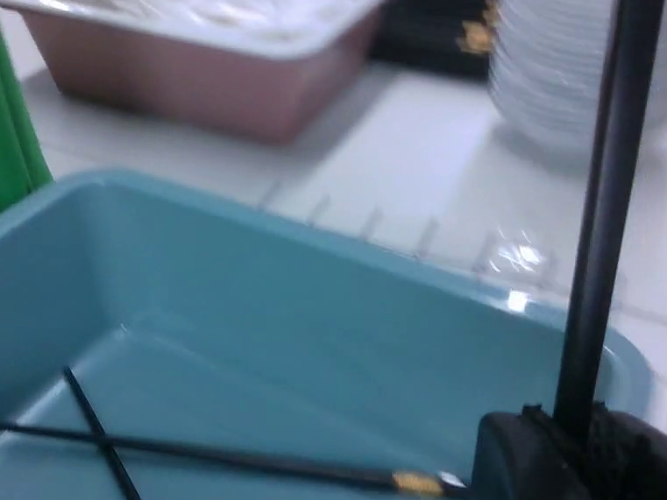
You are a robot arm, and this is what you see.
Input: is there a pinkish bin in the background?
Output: Yes, there is.
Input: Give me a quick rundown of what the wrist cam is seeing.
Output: A blue-teal plastic bin fills the lower part of the view, with thin black rods lying in it and another dark rod standing upright on the right. Behind it on a white surface are a blurry pinkish bin, a white ribbed stack or container, and something dark at the top. A bit of green shows at the left edge.
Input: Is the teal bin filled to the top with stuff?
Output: No, it's mostly empty apart from a few thin black rods.
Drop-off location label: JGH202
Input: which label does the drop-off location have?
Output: JGH202
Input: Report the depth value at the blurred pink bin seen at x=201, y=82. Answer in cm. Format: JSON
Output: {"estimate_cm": 62}
